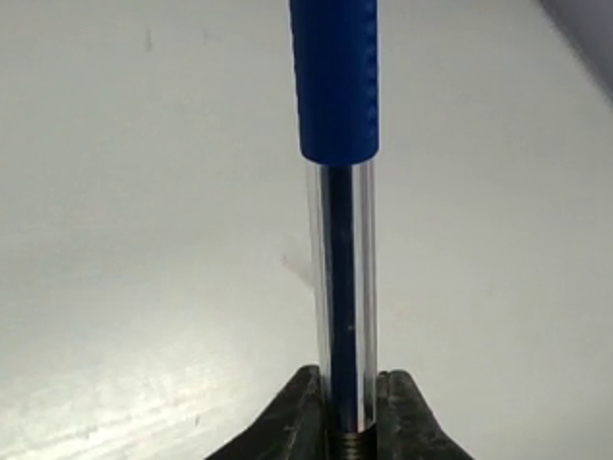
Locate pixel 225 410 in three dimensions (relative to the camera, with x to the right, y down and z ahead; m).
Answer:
(-0.039, 0.087, 0.363)

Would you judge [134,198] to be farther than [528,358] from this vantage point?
No

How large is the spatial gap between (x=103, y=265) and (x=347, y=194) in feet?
0.982

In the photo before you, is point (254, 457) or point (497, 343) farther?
point (497, 343)

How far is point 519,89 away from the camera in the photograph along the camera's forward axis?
0.657 meters

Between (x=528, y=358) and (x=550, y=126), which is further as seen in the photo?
(x=550, y=126)

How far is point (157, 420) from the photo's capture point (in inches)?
13.61

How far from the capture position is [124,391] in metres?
0.348

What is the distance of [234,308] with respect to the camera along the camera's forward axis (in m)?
0.399

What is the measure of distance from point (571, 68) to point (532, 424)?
16.32 inches

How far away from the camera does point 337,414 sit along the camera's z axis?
0.121 meters

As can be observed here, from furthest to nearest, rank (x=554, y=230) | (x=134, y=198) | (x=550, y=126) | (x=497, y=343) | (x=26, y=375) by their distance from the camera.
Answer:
(x=550, y=126), (x=554, y=230), (x=497, y=343), (x=134, y=198), (x=26, y=375)

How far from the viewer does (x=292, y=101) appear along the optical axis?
515mm

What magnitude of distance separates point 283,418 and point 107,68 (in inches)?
15.10

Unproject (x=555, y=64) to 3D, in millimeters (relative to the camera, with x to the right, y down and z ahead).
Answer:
(238, -158, 717)

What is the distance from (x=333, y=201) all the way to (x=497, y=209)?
466mm

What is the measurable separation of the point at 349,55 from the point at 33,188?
0.330m

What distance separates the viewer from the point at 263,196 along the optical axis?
1.491ft

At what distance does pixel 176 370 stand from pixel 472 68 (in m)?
0.400

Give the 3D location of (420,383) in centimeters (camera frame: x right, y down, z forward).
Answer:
(6.5, 8.8, 42.2)

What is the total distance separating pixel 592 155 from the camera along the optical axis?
65.2 centimetres

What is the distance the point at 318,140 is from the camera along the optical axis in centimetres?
9.7

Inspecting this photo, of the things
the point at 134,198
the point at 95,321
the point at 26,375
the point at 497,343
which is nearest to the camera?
the point at 26,375
